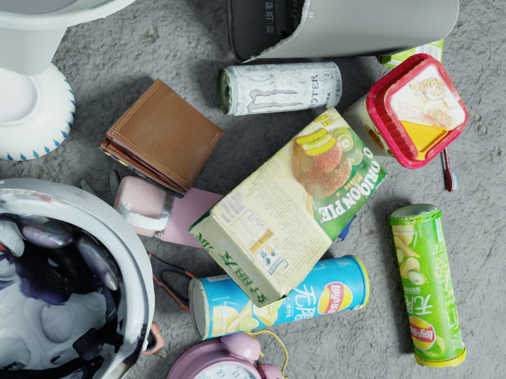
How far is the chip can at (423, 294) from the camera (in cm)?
68.9
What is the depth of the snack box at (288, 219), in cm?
56.2
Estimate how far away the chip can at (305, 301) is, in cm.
59.8
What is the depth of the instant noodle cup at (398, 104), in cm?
63.5
